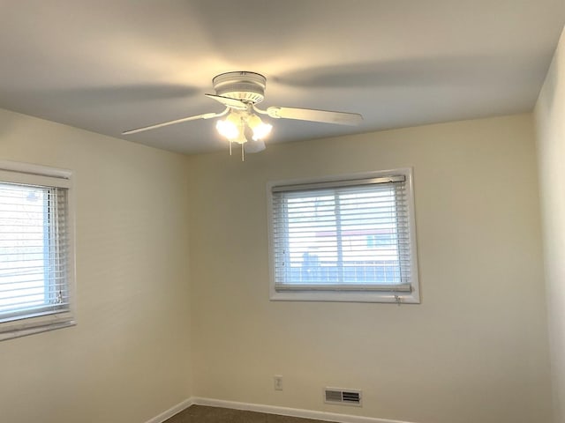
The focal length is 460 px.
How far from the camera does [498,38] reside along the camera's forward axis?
1929mm

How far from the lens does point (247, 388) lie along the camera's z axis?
3936mm

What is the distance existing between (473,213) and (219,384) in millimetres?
2569

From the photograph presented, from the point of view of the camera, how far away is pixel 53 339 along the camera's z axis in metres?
2.89

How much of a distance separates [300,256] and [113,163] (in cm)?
165

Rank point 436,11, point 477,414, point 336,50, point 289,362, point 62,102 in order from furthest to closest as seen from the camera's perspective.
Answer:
point 289,362, point 477,414, point 62,102, point 336,50, point 436,11

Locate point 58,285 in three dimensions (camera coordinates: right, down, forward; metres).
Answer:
(-1.46, 0.48, 2.99)

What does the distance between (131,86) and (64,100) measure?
19.0 inches

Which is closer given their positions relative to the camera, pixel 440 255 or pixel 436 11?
pixel 436 11

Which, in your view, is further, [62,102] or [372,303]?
[372,303]

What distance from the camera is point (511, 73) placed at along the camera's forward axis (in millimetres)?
2373

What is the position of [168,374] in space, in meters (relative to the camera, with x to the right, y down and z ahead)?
(-0.97, 1.38, 3.87)

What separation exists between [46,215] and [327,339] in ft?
7.41

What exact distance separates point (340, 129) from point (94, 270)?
80.6 inches

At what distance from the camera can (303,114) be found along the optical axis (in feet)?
7.32

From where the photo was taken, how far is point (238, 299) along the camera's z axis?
4.01 metres

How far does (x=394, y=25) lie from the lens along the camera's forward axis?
1.78m

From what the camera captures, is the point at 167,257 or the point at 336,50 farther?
the point at 167,257

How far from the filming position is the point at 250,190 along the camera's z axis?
402 centimetres

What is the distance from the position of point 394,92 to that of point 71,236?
2.26 meters

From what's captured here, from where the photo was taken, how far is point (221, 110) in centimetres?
285

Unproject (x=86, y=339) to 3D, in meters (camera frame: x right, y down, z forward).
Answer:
(-1.33, 0.87, 3.11)

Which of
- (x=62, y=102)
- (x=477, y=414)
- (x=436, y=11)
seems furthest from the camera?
(x=477, y=414)
